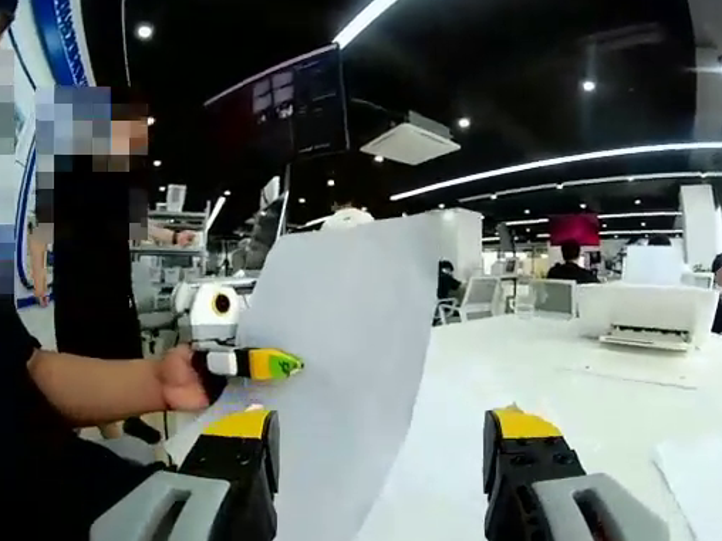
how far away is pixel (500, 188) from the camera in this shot The camera is 481.8 centimeters from pixel (500, 188).
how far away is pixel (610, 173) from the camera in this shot The camera is 343.1 centimeters from pixel (610, 173).
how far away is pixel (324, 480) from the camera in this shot The camera is 17.9 centimeters from pixel (324, 480).
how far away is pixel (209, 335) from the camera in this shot The camera is 28.9 centimeters from pixel (209, 335).
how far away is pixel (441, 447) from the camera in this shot The camera is 24.1 centimeters from pixel (441, 447).
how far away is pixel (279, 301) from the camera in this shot The camera is 30.6 centimeters from pixel (279, 301).
